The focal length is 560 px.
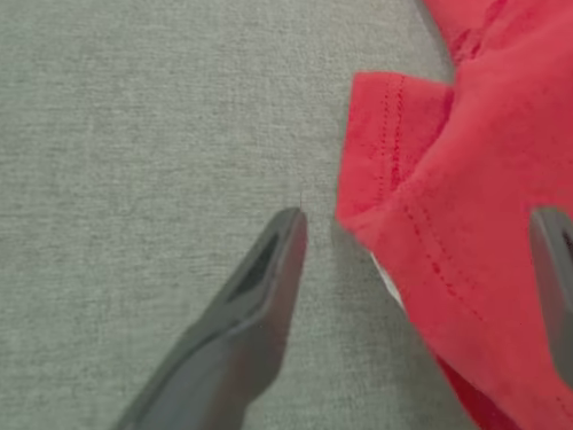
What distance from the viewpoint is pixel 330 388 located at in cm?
14.2

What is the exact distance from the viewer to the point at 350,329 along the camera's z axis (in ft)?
0.499

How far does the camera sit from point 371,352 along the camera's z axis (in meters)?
0.148

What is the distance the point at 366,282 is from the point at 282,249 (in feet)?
0.226

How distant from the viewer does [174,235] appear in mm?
172

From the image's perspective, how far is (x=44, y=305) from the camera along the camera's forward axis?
0.159 meters

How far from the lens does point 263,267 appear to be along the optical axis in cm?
9.6

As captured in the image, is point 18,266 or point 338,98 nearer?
point 18,266

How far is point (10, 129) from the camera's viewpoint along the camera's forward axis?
19.6cm

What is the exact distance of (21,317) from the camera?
157 millimetres

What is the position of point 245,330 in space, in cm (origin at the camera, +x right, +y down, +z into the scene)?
(-0.5, 1.7, 8.3)

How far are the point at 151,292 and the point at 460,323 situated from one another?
0.084 metres

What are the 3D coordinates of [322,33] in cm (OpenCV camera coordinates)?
(1.6, -7.7, 23.5)

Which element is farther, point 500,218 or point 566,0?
point 566,0

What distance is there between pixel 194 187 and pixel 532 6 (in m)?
0.139

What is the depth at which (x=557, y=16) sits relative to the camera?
18.5cm

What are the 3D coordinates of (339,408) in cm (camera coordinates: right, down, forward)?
(1.4, 4.9, 13.9)

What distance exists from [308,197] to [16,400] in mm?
92

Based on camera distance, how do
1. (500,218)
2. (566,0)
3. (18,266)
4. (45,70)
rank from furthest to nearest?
(45,70) > (566,0) > (18,266) > (500,218)

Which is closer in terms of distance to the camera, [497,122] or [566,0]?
[497,122]

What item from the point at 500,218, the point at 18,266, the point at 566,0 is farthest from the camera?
the point at 566,0

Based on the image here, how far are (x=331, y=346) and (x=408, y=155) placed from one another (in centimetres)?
6.9

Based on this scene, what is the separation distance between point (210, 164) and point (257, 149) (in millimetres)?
16
